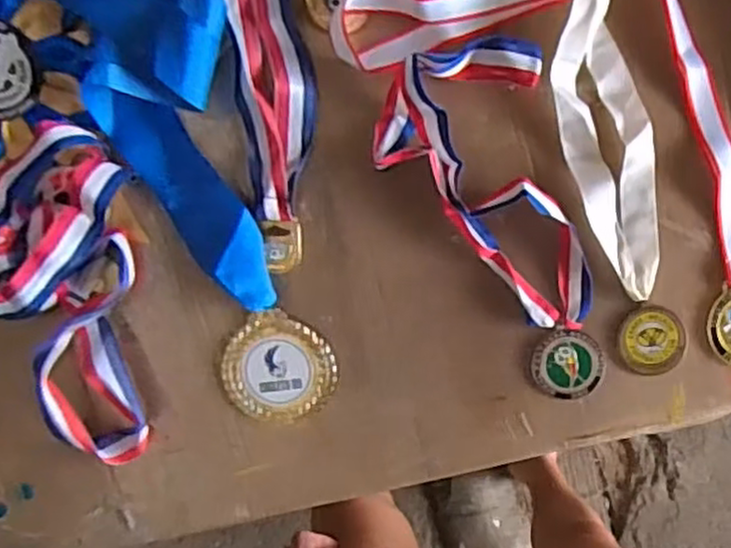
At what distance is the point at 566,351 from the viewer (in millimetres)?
480

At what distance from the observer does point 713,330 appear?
0.460 m

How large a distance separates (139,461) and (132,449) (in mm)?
10

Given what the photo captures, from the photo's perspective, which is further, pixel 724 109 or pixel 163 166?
pixel 163 166

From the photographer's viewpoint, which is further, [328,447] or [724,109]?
[328,447]

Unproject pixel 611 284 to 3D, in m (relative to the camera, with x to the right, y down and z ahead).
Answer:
(0.165, 0.006, 0.471)

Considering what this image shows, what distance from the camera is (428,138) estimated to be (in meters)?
0.489

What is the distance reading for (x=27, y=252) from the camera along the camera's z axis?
527 millimetres

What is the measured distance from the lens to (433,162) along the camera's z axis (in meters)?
0.479

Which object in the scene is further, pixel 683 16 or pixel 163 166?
pixel 163 166

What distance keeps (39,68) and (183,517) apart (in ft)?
1.010

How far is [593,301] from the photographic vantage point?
0.474 m

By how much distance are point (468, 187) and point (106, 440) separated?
302mm

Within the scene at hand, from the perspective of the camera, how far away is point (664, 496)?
3.922ft

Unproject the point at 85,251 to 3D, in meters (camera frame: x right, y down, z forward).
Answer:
(-0.171, -0.010, 0.530)

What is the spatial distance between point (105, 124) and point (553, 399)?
338 mm

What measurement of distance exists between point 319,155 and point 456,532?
91.7cm

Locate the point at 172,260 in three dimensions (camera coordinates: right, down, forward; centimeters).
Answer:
(-12.3, -0.5, 54.1)

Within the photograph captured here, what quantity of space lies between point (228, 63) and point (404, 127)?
11.6 centimetres

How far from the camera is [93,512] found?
0.554 metres

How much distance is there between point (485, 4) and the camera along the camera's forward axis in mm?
481
